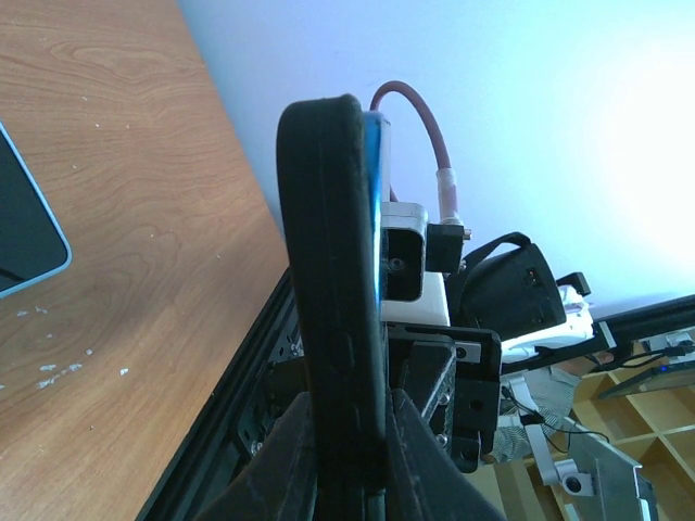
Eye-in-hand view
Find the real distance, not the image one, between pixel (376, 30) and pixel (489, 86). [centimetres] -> ~18.8 cm
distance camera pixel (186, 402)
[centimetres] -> ~36.1 cm
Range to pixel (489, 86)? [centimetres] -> ~63.3 cm
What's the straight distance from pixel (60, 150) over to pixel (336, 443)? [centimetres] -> ~33.9 cm
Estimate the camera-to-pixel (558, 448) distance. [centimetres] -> ~82.8 cm
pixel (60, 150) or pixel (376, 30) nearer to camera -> pixel (60, 150)
